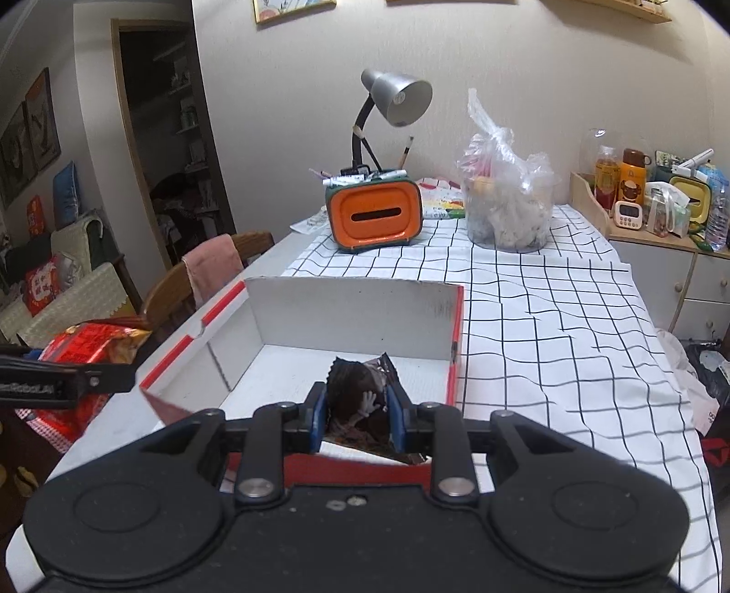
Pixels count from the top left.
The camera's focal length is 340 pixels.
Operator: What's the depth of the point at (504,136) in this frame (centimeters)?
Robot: 52 centimeters
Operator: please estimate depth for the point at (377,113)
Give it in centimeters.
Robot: 94 centimeters
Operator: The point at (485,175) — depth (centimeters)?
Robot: 59 centimeters
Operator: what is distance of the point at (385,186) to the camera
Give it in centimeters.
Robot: 64 centimeters
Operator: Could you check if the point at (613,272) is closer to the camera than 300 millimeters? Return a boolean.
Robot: false
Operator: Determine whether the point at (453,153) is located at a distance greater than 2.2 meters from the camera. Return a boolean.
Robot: false
